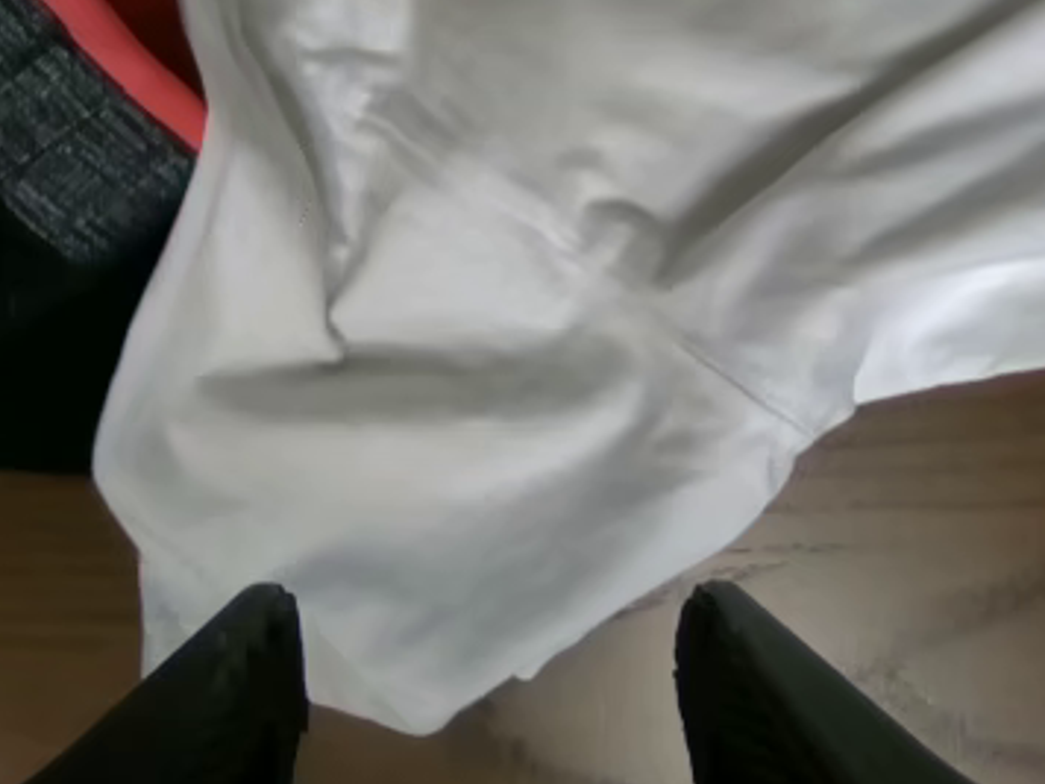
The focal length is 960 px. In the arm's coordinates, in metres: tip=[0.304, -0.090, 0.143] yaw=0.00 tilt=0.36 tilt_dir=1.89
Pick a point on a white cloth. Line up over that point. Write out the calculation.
White cloth: at (788, 89)
Spot straight below the gripper: (554, 374)
Gap right in the image ~ 0.053 m
Gap up in the image ~ 0.066 m
Image right, in the arm's axes = (cos(yaw), sin(yaw)) = (cos(0.00), sin(0.00)) = (1.000, 0.000)
Image up, in the arm's axes = (-sin(yaw), cos(yaw)) = (0.000, 1.000)
Move = gap right * image right + gap up * image up = 0.053 * (1.000, 0.000) + 0.066 * (0.000, 1.000) = (0.053, 0.066) m
Target = tip + move = (0.304, -0.090) + (0.053, 0.066) = (0.357, -0.024) m
Distance to move = sqrt(0.053**2 + 0.066**2) = 0.085 m
Already lined up (within 0.02 m)? 0.085 >= 0.02, so no
